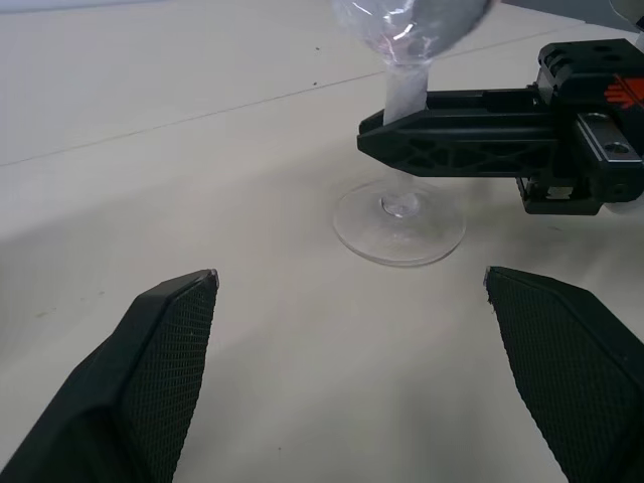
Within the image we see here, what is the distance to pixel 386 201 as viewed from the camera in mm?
240

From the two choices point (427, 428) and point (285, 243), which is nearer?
point (427, 428)

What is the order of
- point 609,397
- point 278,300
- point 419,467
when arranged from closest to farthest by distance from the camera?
point 609,397
point 419,467
point 278,300

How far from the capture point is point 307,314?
6.98 inches

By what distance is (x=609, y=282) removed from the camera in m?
0.192

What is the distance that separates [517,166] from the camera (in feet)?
0.529

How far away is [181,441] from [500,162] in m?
0.151

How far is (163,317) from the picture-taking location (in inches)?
2.80

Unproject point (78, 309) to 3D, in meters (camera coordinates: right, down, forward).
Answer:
(-0.107, 0.028, 0.175)

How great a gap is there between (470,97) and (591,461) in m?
0.151

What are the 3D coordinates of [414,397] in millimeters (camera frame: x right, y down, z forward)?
(35, 57, 147)

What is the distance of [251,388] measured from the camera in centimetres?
14.1

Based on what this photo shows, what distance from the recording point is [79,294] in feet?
0.597

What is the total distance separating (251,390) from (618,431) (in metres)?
0.109

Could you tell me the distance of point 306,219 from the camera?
8.96 inches

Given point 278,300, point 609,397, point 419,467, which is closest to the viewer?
point 609,397

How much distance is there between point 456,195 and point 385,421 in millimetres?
155

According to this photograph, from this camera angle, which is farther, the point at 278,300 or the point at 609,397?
the point at 278,300

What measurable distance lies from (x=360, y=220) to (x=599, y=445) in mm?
171

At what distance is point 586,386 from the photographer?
0.066 metres

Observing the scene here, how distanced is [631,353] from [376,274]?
0.452 ft

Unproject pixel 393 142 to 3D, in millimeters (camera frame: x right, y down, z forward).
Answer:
(32, -45, 172)

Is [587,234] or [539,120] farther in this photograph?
[587,234]
